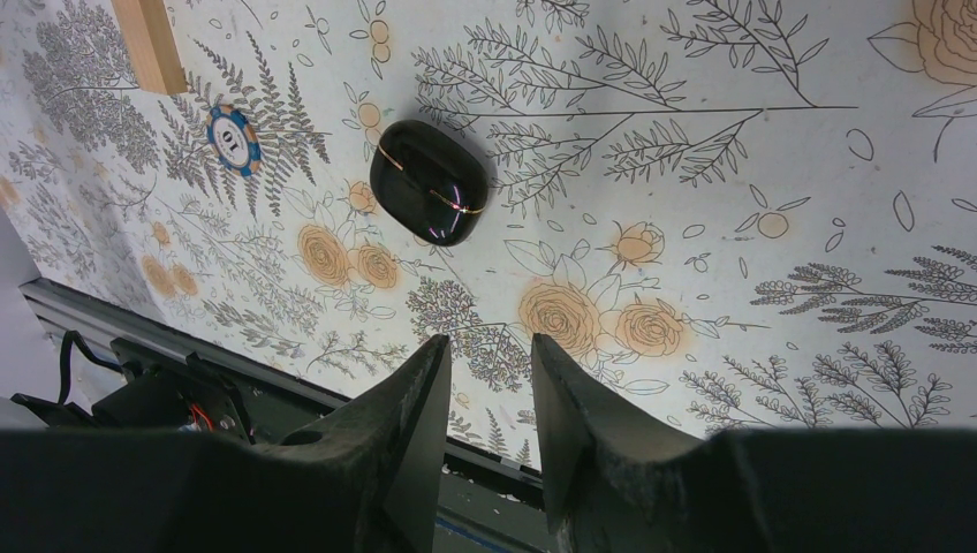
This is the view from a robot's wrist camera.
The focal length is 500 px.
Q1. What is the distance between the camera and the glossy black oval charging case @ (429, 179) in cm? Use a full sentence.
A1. The depth of the glossy black oval charging case @ (429, 179) is 20.0 cm.

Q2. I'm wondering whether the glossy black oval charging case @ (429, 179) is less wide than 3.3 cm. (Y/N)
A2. N

